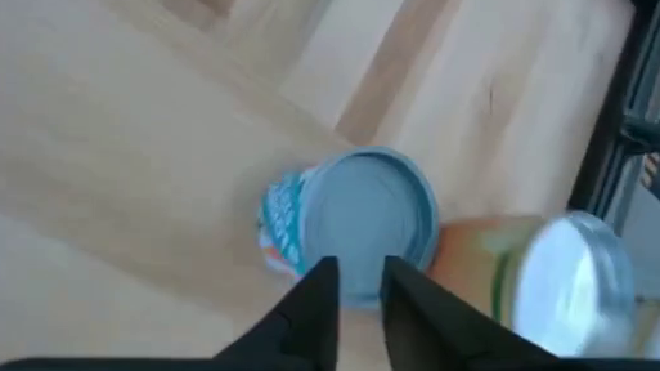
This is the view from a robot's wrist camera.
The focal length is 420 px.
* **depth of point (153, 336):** 177 millimetres.
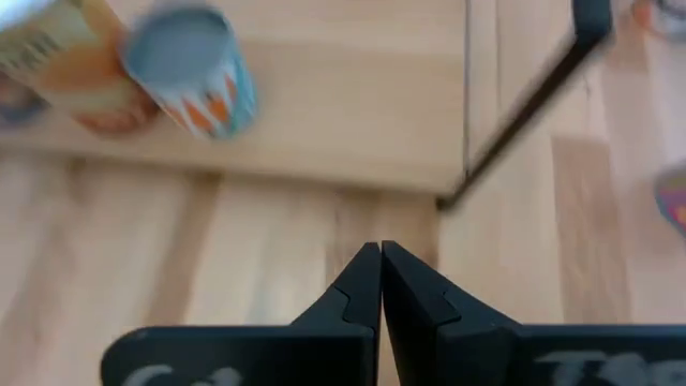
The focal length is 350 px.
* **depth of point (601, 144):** 288 millimetres.
